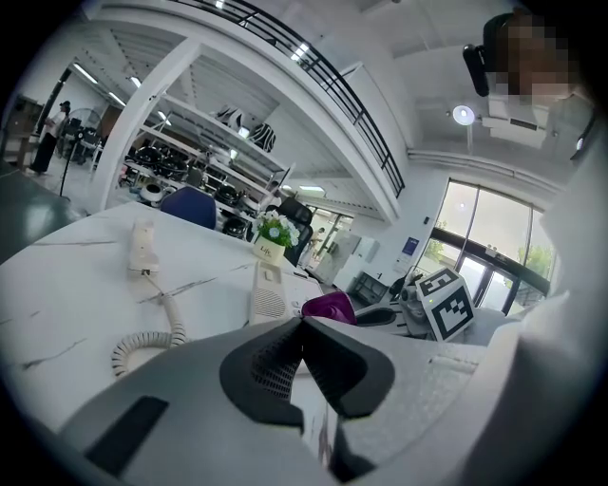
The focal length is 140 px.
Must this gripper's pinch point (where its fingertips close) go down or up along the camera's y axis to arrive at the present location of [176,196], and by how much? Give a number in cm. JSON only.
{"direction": "up", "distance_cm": 39.9}

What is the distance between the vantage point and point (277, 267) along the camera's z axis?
31.1 cm

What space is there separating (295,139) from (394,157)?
104.60 inches

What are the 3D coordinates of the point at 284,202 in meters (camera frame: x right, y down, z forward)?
(-0.151, -0.368, 1.236)

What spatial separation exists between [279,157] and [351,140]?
2457 mm

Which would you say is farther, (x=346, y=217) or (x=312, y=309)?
(x=346, y=217)

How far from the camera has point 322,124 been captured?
1.690m

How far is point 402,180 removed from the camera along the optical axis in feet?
11.133

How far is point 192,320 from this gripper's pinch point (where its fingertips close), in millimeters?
166

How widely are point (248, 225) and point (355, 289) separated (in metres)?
3.139

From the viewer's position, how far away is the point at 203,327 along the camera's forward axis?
153mm

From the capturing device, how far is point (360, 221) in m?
4.303

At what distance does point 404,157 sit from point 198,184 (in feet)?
19.783

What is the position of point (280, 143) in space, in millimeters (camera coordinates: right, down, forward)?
(-500, -2422, 3027)

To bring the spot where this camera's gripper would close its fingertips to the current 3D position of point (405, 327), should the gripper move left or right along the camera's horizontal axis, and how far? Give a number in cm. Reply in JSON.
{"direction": "right", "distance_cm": 13.3}

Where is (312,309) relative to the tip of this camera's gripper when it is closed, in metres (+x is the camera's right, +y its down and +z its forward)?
(0.009, 0.050, 0.104)

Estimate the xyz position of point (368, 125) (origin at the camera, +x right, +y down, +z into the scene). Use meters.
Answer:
(1.341, -2.396, 2.257)

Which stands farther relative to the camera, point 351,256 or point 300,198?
point 300,198

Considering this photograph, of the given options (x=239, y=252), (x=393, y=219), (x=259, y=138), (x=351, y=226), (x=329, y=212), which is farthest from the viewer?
(x=329, y=212)

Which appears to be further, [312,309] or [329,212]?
[329,212]

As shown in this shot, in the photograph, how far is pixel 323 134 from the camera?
181.0 cm

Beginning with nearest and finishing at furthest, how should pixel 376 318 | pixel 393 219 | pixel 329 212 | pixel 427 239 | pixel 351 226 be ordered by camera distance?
pixel 376 318 < pixel 427 239 < pixel 393 219 < pixel 351 226 < pixel 329 212

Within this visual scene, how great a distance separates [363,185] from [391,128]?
6.804 feet

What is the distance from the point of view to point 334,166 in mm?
3003

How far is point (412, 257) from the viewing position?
3012 mm

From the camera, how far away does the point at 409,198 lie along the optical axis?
11.195 ft

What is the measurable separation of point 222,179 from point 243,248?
6183 mm
